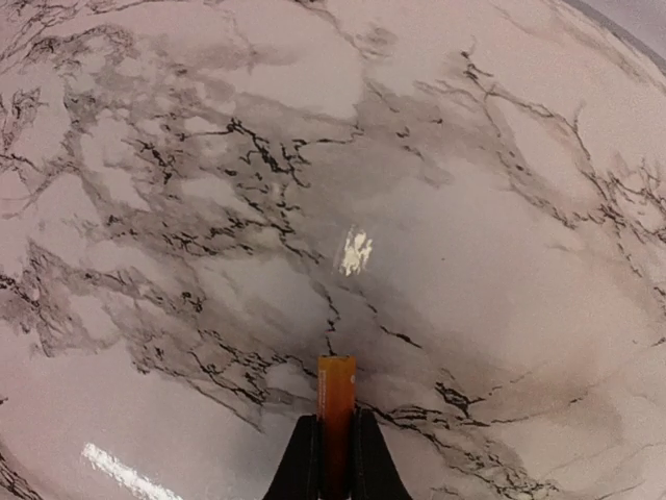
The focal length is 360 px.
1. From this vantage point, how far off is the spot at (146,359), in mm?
Approx. 105 millimeters.
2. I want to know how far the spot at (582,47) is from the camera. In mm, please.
Approx. 120 millimeters.
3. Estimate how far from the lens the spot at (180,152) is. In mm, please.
Approx. 116 millimeters.
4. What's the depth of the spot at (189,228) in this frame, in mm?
Approx. 112 millimeters.
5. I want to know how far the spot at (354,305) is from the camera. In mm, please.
Approx. 107 millimeters.
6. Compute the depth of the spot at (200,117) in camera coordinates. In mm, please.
Approx. 118 millimeters.
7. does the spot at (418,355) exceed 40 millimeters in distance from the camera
Yes.
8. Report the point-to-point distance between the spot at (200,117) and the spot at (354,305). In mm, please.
Approx. 84 millimeters.
